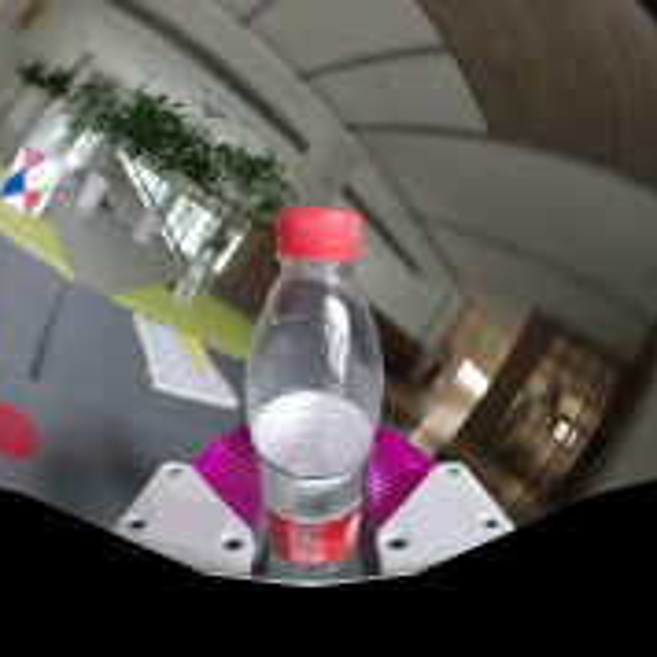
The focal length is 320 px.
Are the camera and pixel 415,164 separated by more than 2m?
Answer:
Yep
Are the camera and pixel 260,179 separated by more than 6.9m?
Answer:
Nope
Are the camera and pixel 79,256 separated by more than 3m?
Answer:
Nope
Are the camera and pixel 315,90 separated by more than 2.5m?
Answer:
Yep
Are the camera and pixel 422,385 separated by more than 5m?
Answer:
Yep
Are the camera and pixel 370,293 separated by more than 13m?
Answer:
Nope
